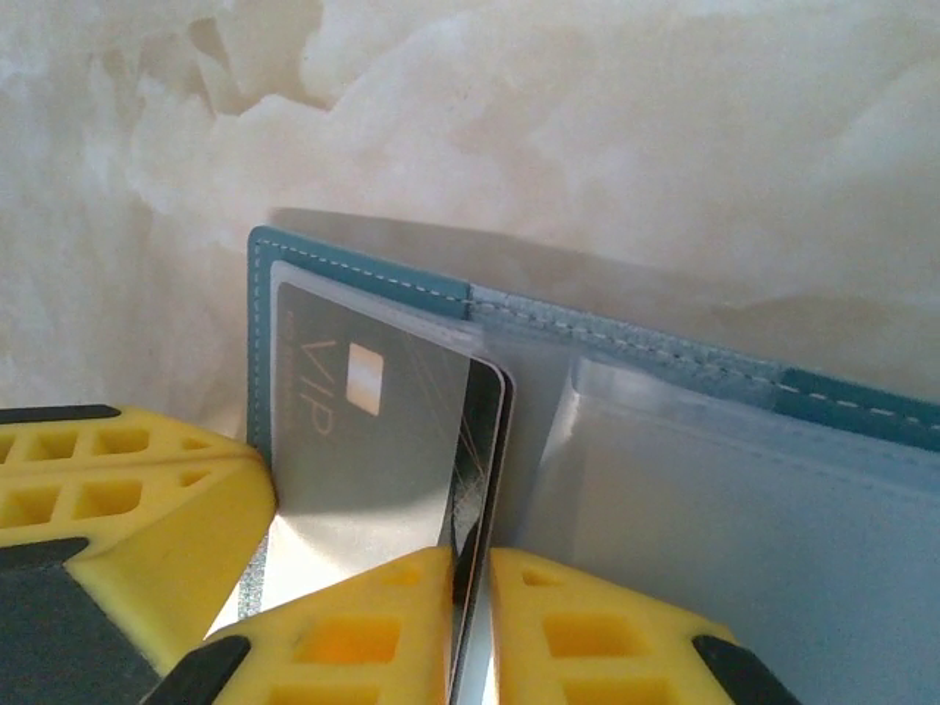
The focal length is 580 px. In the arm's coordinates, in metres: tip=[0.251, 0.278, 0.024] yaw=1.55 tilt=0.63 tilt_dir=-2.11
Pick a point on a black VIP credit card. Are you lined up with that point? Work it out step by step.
Black VIP credit card: pixel (389, 419)
Spot straight below the gripper: (481, 570)
Gap right in the image ≈ -0.020 m
Gap up in the image ≈ 0.023 m
Image right, in the arm's axes = (cos(yaw), sin(yaw)) = (cos(1.55), sin(1.55)) = (0.021, 1.000)
Image up, in the arm's axes = (-sin(yaw), cos(yaw)) = (-1.000, 0.021)
Move = gap right × image right + gap up × image up = -0.020 × (0.021, 1.000) + 0.023 × (-1.000, 0.021) = (-0.023, -0.020) m
New position = tip + move = (0.251, 0.278) + (-0.023, -0.020) = (0.228, 0.258) m
Length of the move = √((-0.023)² + (-0.020)²) = 0.030 m
Lined up (within 0.02 m)? 0.030 ≥ 0.02, so no
